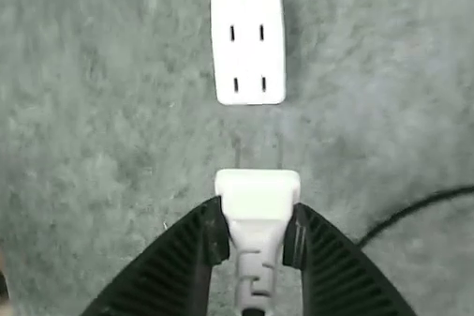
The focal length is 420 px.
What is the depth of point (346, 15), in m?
0.19
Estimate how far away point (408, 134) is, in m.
0.21
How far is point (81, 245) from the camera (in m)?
0.24
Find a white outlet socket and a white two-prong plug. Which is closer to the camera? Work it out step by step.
White outlet socket: pixel (247, 46), depth ≈ 17.2 cm
White two-prong plug: pixel (257, 199), depth ≈ 12.3 cm
Depths: 12.3 < 17.2
Closer to the camera: white two-prong plug
